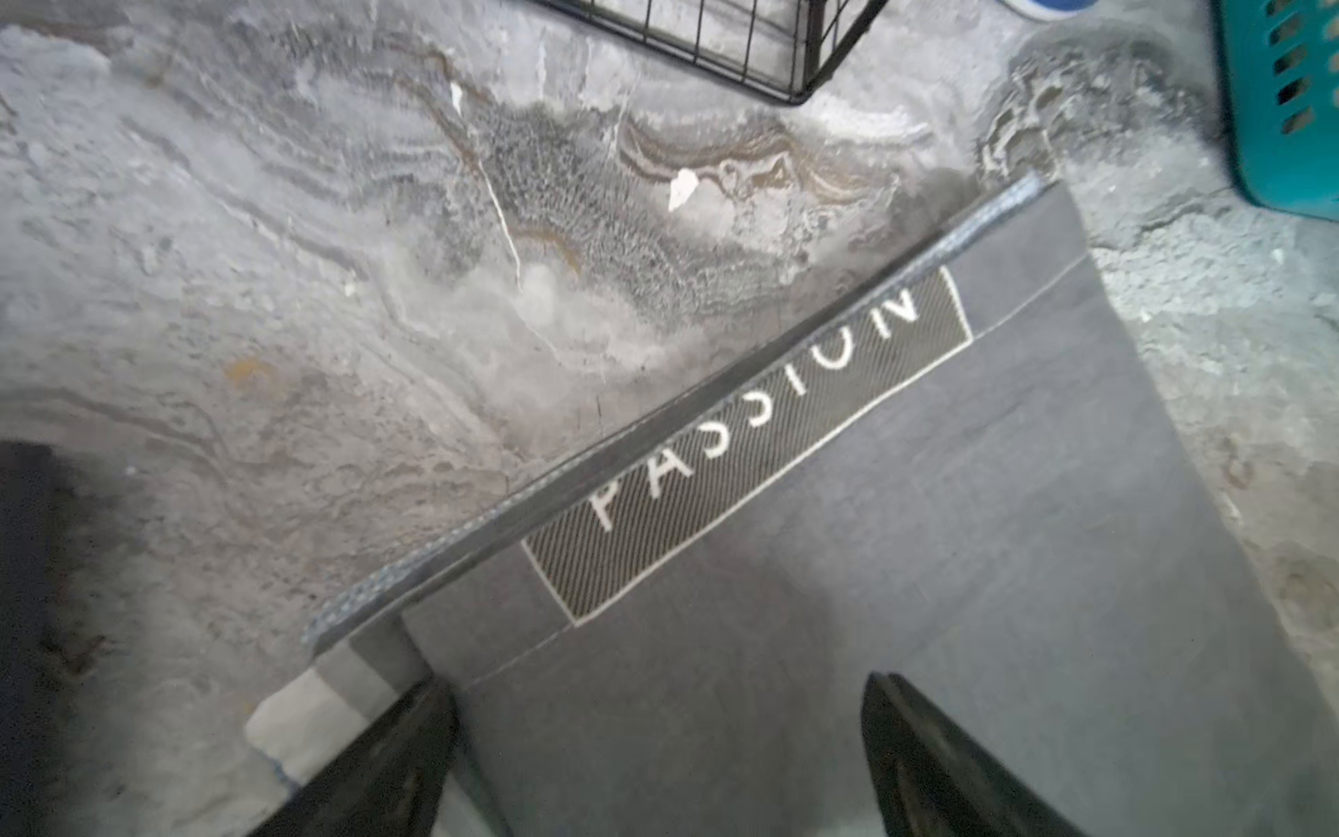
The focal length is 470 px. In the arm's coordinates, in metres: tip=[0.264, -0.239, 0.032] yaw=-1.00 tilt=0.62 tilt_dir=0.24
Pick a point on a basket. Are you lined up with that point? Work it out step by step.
Basket: pixel (774, 47)
Where the gripper would land if it went straight down: (640, 651)
Offset right in the picture ≈ 0.040 m
Offset up in the picture ≈ 0.159 m
Picture right, in the arm's axes = (cos(yaw), sin(yaw)) = (cos(-1.00), sin(-1.00)) = (0.540, -0.841)
Picture up, in the arm's axes = (-sin(yaw), cos(yaw)) = (0.841, 0.540)
Move = offset right × picture right + offset up × picture up = 0.040 × (0.540, -0.841) + 0.159 × (0.841, 0.540) = (0.155, 0.052) m
Goal = tip + move = (0.264, -0.239) + (0.155, 0.052) = (0.419, -0.187) m
Distance to move = √(0.155² + 0.052²) = 0.163 m
Lined up (within 0.02 m)? 0.163 ≥ 0.02, so no
